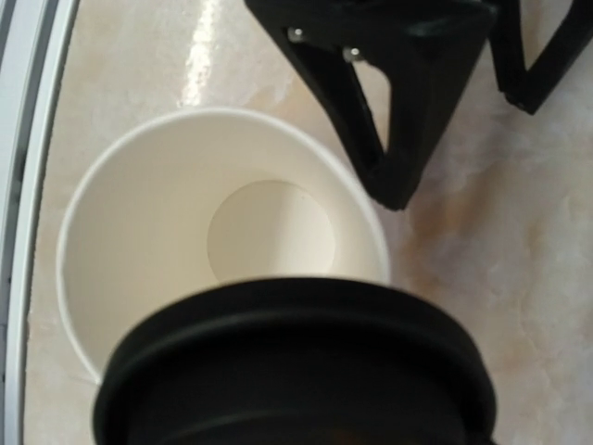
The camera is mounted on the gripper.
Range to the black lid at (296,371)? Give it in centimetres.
7.0 centimetres
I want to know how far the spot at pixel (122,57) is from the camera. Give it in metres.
0.229 metres
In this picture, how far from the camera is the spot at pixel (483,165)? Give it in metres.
0.213 metres
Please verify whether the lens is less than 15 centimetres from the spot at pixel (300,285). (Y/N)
Y
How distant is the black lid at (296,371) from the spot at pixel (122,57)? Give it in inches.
8.3 inches
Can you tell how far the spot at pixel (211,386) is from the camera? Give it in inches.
2.8 inches
